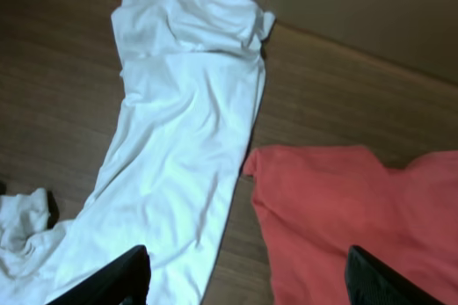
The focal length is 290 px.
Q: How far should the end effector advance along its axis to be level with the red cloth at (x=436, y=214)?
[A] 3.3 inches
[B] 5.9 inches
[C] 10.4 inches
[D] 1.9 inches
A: B
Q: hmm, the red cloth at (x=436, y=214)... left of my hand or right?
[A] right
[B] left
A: A
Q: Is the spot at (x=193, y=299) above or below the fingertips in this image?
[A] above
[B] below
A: B
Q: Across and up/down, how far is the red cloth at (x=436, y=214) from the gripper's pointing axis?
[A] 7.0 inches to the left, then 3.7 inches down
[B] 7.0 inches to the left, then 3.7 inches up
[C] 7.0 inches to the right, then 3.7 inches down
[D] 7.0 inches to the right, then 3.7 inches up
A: C
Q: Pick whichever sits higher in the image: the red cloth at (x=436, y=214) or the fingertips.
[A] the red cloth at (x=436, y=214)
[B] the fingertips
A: A
